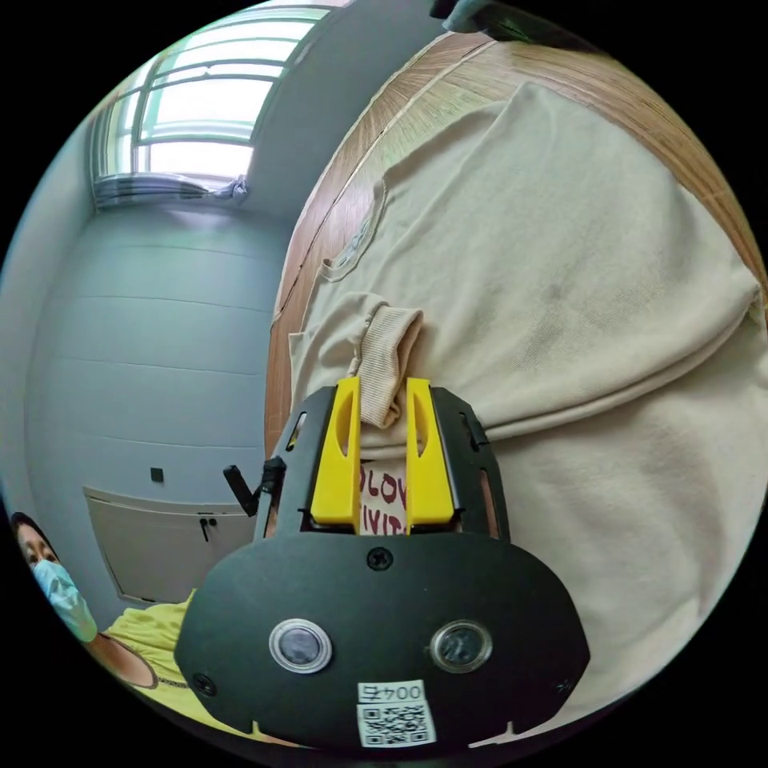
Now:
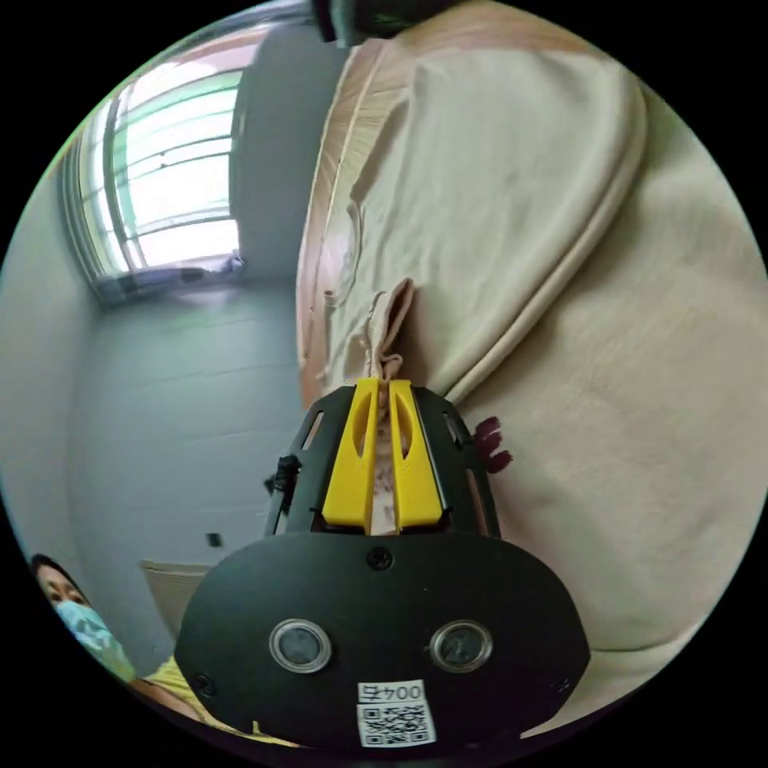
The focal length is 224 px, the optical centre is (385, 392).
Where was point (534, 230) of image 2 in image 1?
[548, 354]
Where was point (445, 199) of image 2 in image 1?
[480, 253]
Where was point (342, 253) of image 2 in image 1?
[351, 228]
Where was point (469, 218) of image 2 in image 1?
[495, 295]
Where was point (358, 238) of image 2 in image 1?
[373, 225]
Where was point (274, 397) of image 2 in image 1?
[241, 339]
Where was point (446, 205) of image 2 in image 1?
[479, 261]
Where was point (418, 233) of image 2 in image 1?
[439, 268]
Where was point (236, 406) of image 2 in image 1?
[201, 340]
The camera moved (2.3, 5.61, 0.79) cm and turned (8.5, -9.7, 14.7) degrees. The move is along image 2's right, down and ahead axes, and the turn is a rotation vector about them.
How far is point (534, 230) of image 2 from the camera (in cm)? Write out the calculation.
Match in image 1: (548, 354)
Lens distortion: too large to triangulate
Depth by eye ≈ 8.7 cm
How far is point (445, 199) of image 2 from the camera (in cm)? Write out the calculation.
Match in image 1: (480, 253)
Lens distortion: too large to triangulate
Depth by eye ≈ 14.6 cm
